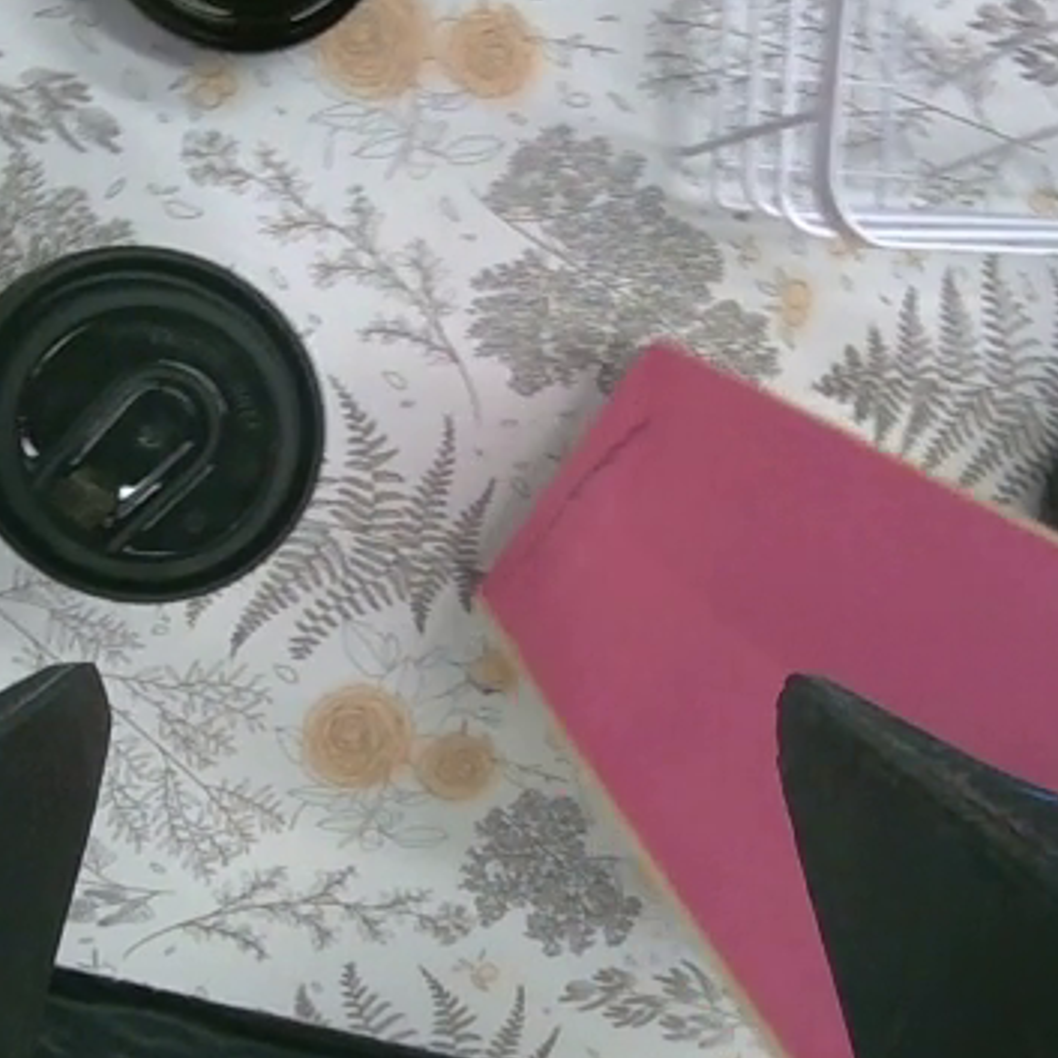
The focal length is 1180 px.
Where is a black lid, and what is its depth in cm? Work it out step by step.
Location: (142, 412)
Edges: (139, 250), (139, 600)
Span in pixels = 600 − 250 = 350 px
Actual span ≈ 8.6 cm
Distance = focal length × actual span ÷ span in pixels = 1180 × 8.6 ÷ 350 = 29.0 cm
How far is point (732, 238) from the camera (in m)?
0.420
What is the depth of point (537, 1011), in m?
0.476
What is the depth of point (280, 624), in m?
0.411
